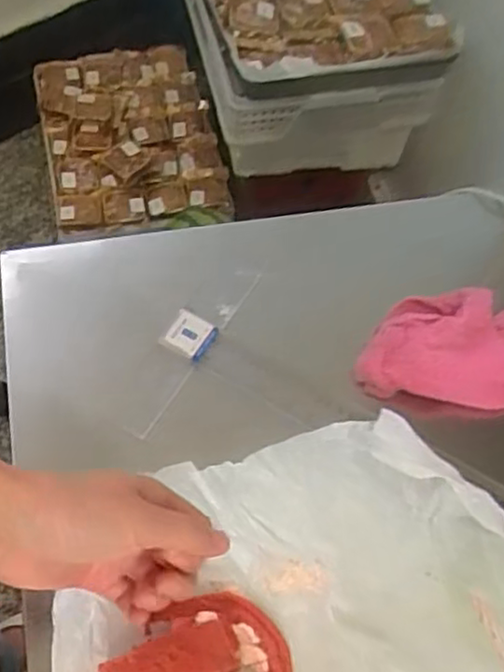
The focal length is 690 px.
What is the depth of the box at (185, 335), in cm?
58.1
